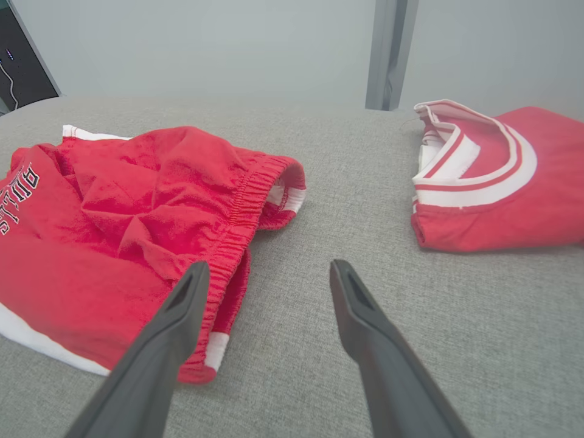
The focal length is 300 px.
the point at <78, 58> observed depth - 32.7 inches
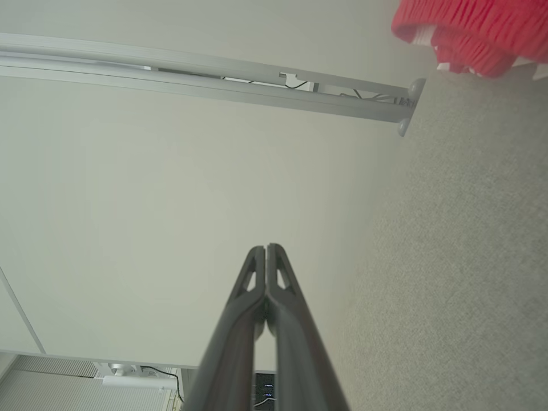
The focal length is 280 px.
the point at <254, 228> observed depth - 28.9 inches
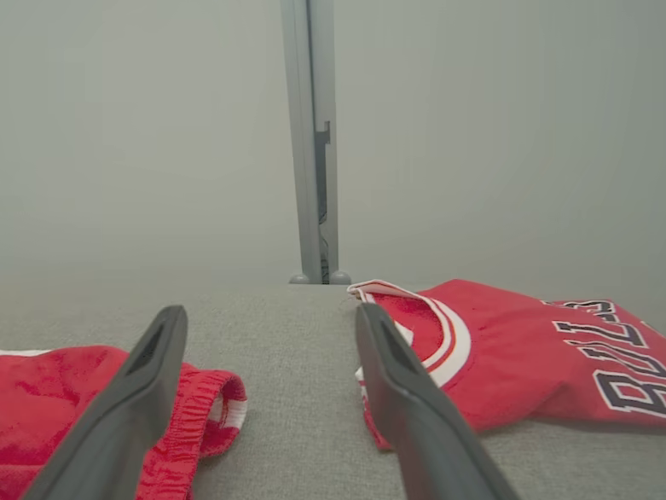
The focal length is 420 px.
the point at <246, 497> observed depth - 8.4 inches
